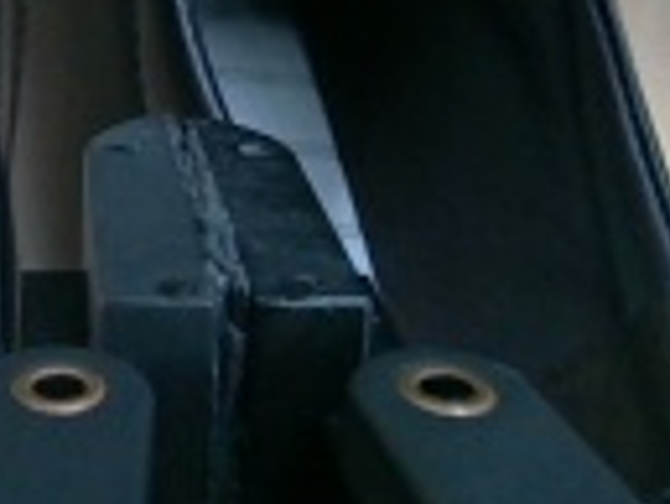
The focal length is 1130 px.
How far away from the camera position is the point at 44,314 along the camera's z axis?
0.093 meters

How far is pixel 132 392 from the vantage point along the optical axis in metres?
0.074

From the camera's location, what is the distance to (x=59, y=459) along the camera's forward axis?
0.220 ft

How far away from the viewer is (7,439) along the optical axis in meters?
0.068

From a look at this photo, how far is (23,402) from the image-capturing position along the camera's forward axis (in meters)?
0.072

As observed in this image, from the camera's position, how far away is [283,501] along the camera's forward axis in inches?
3.45

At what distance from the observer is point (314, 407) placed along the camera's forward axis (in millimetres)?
86

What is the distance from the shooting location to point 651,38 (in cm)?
33.0

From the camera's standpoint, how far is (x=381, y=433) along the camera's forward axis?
75 millimetres
